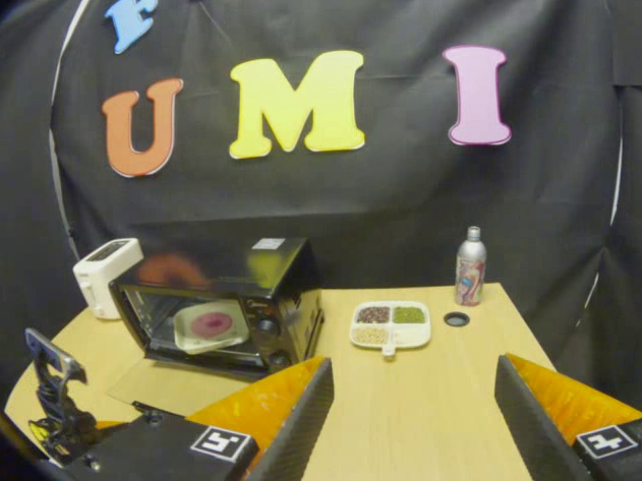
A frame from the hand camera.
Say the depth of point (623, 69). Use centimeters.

46.8

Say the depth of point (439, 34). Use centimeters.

61.8

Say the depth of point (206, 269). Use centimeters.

53.5

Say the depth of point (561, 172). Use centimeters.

65.5

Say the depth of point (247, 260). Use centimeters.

55.4

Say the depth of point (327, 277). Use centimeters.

87.5

